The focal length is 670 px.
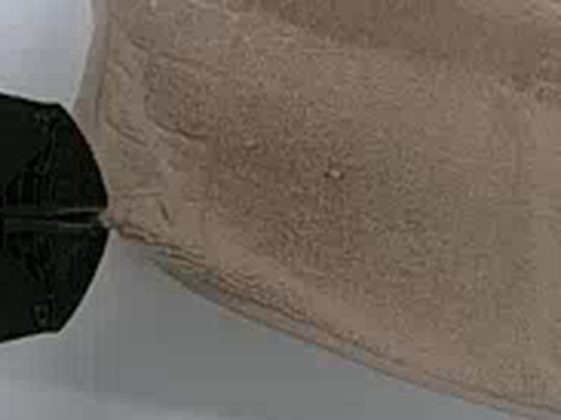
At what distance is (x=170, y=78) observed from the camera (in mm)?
264

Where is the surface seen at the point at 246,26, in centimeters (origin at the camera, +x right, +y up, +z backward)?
(-1.4, 7.7, -27.9)

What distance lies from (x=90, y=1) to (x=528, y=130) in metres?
0.202

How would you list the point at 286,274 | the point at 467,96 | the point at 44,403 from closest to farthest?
the point at 44,403 < the point at 286,274 < the point at 467,96

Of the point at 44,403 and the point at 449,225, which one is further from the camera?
the point at 449,225

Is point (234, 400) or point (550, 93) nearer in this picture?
point (234, 400)

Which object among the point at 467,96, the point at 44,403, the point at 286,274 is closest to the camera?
the point at 44,403

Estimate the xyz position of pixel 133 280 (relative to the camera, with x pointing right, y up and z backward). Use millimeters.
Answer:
(-53, -26, -244)

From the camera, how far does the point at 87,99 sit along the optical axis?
10.03 inches

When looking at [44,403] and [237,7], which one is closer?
[44,403]

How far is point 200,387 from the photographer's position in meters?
0.239

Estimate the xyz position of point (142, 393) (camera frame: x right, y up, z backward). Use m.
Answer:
(-0.047, -0.064, -0.234)

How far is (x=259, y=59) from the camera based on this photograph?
276 millimetres

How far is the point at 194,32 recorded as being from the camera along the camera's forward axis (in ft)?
0.890

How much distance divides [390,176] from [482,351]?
83 mm

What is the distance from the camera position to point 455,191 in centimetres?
28.9

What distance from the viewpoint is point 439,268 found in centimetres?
27.9

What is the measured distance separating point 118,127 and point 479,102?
0.534 feet

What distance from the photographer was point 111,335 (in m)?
0.237

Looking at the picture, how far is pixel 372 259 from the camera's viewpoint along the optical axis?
0.271m

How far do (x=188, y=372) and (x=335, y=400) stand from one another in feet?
0.186

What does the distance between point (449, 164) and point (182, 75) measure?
0.395 feet
